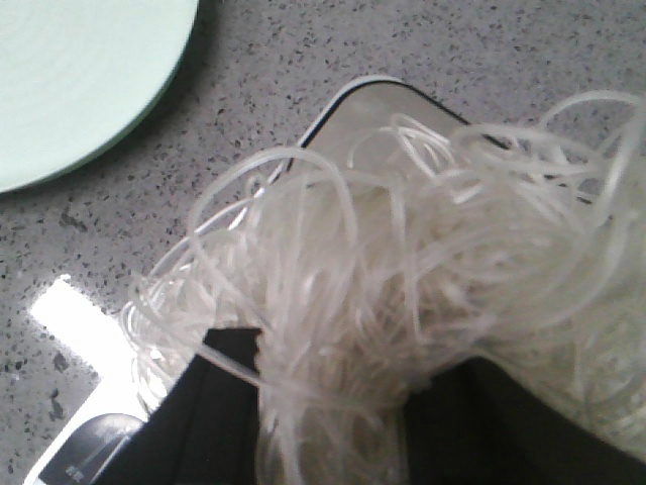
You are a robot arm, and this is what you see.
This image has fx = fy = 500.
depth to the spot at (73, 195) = 19.8 centimeters
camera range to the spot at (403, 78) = 21.7 centimeters
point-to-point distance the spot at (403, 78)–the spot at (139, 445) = 18.6 centimeters
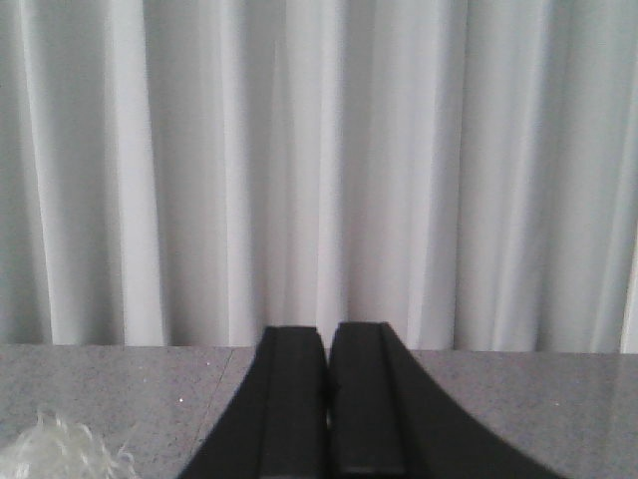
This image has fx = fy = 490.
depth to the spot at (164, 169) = 70.1 centimeters
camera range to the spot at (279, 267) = 75.8 centimeters
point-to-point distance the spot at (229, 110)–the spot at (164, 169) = 12.7 centimeters
